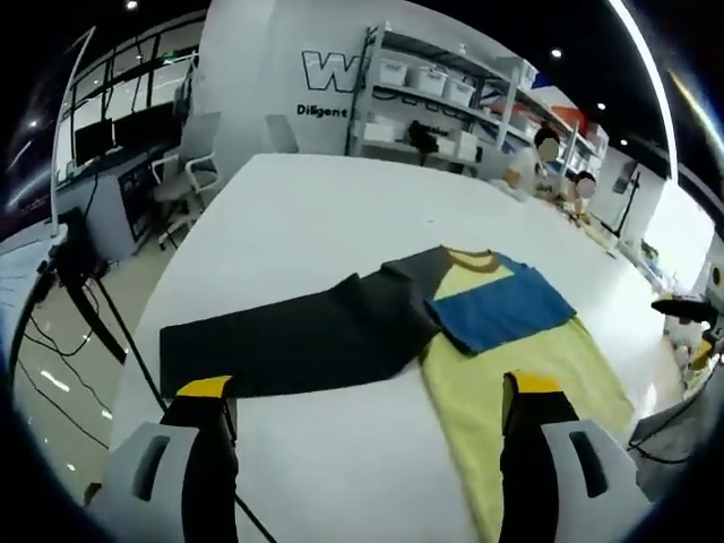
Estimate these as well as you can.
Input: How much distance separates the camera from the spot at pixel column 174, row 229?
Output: 146.0 cm.
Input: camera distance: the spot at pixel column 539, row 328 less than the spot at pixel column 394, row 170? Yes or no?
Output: Yes.
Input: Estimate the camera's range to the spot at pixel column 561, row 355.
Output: 24.6 cm.
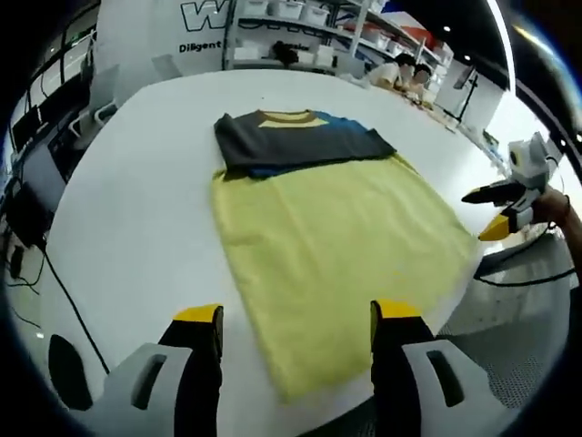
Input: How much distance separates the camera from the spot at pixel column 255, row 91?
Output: 48.3 cm.
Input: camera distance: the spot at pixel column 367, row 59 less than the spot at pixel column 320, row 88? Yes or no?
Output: No.
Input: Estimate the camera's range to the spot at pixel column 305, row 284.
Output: 15.8 cm.
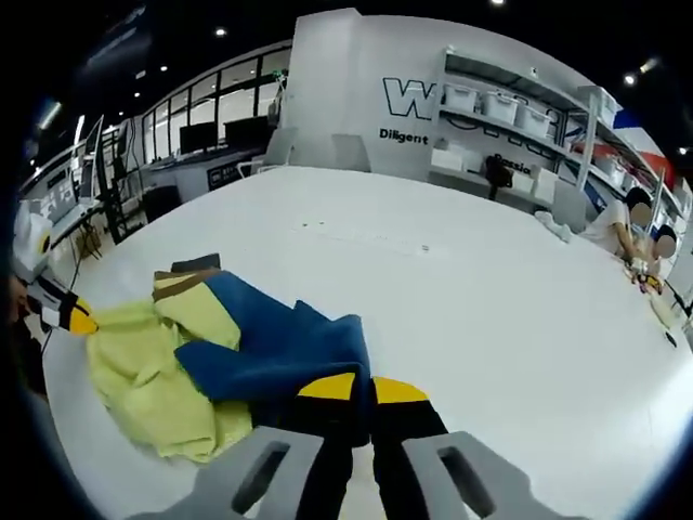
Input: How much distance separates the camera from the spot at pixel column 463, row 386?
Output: 17.8 cm.
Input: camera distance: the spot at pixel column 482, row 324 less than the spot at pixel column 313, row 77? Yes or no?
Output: Yes.
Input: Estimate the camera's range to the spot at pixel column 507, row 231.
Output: 52.8 cm.
